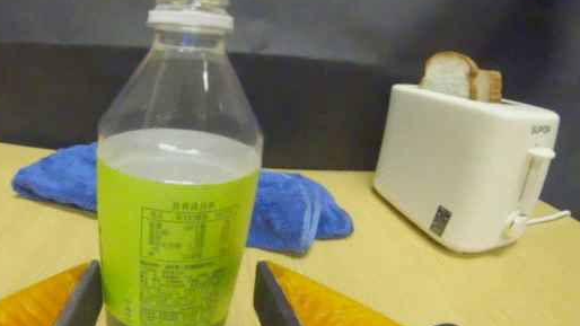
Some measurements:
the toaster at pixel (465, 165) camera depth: 31.8 centimetres.
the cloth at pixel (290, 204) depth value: 34.0 centimetres.
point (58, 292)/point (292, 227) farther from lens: Point (292, 227).
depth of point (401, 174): 42.6 centimetres.
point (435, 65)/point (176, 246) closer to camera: Point (176, 246).
